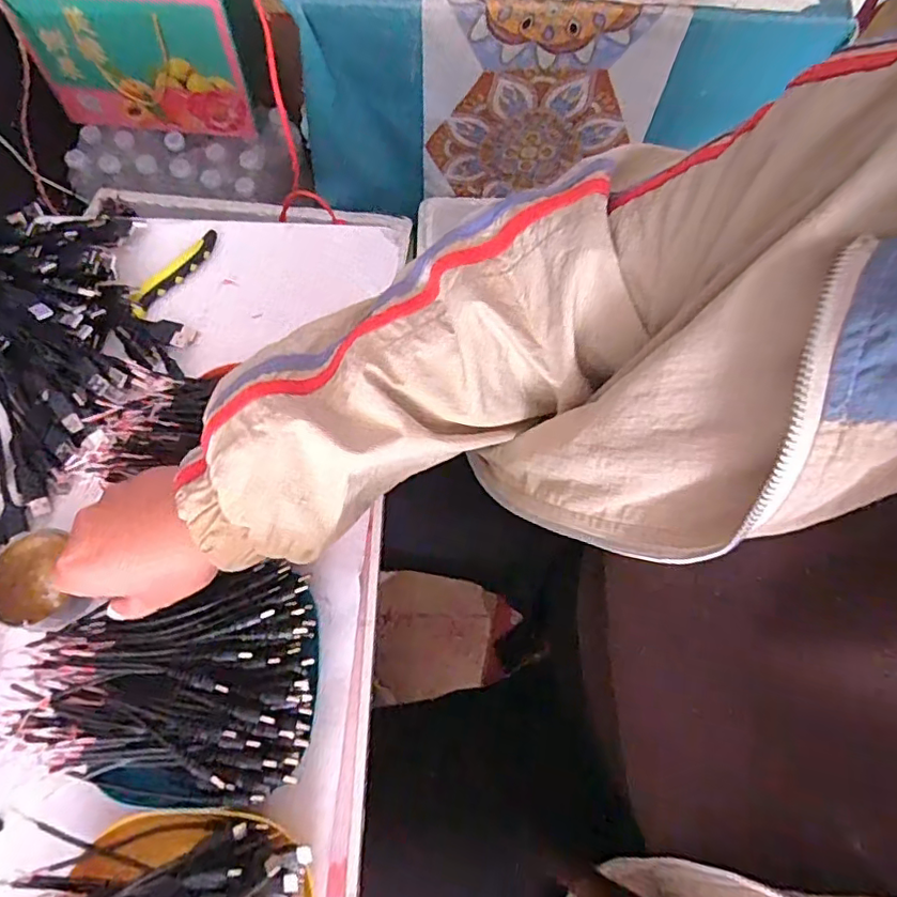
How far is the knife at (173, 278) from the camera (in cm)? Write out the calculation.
Opposite edges: (133, 308), (217, 237)
Real size across the view ~ 9.8 cm
Size in pixels = sqrt((217 - 133)**2 + (308 - 237)**2) = 110 px
Focal length ~ 600 px
Distance from the camera = focal length * real size / size in pixels = 600 * 9.8 / 110 = 53.5 cm
